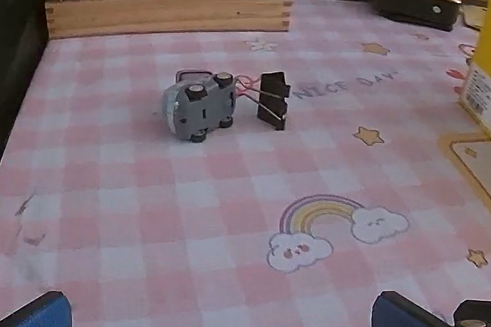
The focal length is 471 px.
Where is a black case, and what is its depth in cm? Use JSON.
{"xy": [415, 3], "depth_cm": 59.1}
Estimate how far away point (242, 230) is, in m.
0.29
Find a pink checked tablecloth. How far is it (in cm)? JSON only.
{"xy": [237, 206], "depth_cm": 30.6}
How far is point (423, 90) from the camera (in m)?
0.45
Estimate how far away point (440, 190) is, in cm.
33.0
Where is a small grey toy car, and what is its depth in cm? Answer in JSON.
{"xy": [197, 105], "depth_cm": 34.3}
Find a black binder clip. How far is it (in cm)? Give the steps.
Position in the image: (273, 101)
Edges: (271, 126), (276, 71)
Size in pixels = √((276 − 271)² + (126 − 71)²) = 55 px
Actual size ≈ 4.4 cm
Distance from the camera = focal length × actual size ÷ size in pixels = 471 × 4.4 ÷ 55 = 37.7 cm
